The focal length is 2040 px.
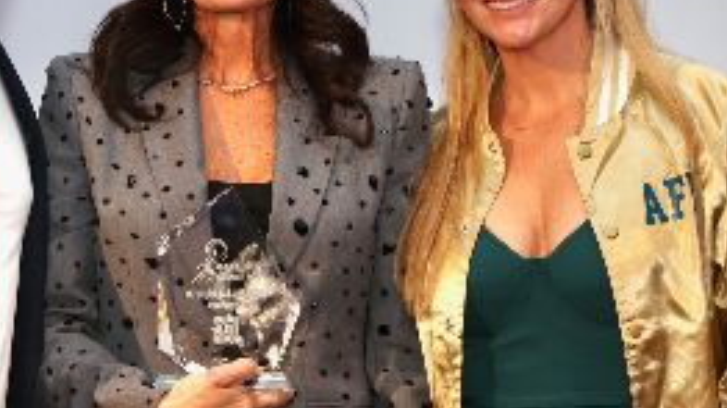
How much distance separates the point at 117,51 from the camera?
276cm

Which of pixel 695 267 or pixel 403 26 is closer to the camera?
pixel 695 267

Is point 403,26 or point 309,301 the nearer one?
point 309,301

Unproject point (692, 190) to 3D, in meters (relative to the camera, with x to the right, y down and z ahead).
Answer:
(0.44, -0.02, 2.77)

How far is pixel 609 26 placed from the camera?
2.84m

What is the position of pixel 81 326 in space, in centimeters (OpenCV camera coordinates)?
(-36, 16, 262)

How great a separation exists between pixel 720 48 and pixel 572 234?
103 cm

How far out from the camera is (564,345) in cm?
272

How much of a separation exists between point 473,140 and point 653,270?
0.32m

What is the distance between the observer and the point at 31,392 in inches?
104

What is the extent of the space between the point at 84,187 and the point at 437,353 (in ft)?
1.69

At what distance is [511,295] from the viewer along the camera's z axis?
2.72m

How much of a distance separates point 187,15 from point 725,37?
47.4 inches

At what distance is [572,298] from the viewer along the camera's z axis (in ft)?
8.90

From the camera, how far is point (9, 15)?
3813 mm

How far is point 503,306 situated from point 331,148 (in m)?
0.31

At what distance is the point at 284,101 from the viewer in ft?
8.93

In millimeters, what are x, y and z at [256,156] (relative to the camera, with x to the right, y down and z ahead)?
(-141, -62, 2700)

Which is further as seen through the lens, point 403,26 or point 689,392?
point 403,26

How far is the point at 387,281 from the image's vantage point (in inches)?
107

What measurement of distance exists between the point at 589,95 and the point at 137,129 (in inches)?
24.8
